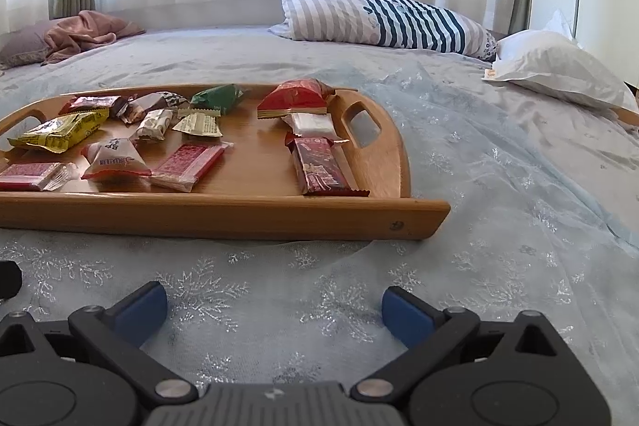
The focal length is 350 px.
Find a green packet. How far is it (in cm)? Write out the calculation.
Pixel: (219, 97)
Opposite edges: (190, 105), (241, 97)
Apparent size = √((241 − 190)² + (105 − 97)²) = 52 px
Actual size ≈ 5.1 cm
Depth = focal length × actual size ÷ apparent size = 350 × 5.1 ÷ 52 = 34.3 cm
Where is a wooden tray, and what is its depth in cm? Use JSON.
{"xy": [196, 219], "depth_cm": 17.7}
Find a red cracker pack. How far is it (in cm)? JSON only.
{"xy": [27, 176], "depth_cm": 21.2}
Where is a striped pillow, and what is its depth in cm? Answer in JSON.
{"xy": [386, 22], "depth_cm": 109.5}
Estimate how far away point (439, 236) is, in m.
0.190
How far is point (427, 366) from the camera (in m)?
0.062
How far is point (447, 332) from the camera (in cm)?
7.4
